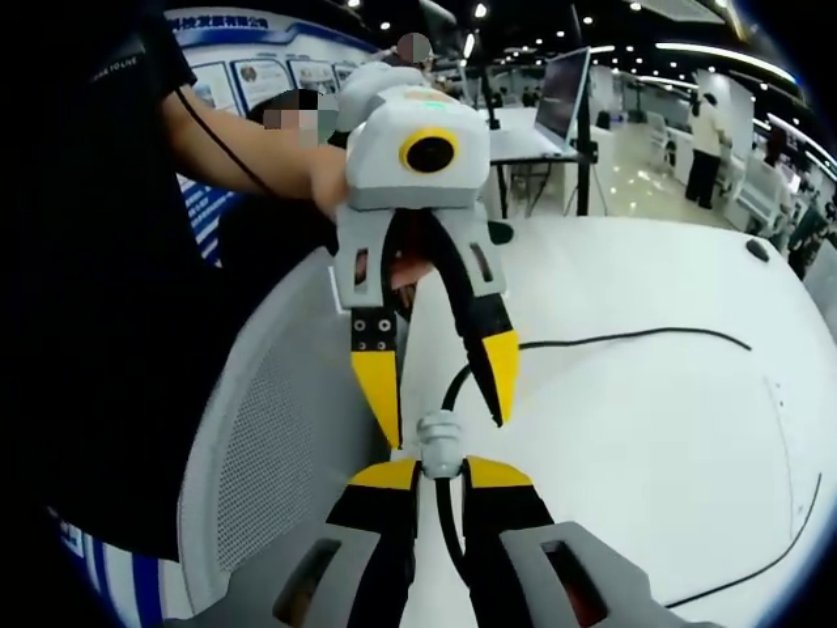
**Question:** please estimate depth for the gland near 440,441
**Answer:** 115 mm

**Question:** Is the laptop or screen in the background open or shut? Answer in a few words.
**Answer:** open

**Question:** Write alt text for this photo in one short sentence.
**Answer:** Two yellow-tipped grippers work with a black cable and a small white fitting at a white table in a busy indoor space.

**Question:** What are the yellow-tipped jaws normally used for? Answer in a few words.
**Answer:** gripping and holding objects

